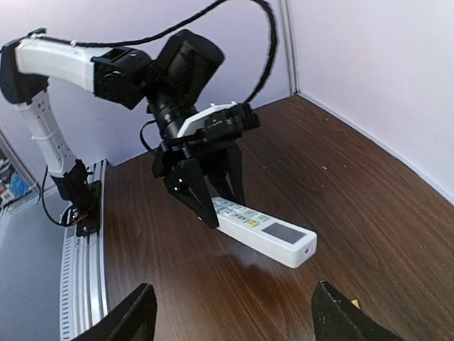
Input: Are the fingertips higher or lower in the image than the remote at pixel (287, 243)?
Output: Lower.
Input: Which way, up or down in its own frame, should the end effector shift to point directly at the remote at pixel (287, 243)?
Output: Down.
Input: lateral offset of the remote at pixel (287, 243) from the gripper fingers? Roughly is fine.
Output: Right 0.05 metres.
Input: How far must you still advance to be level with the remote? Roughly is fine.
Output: Approximately 0.09 metres.
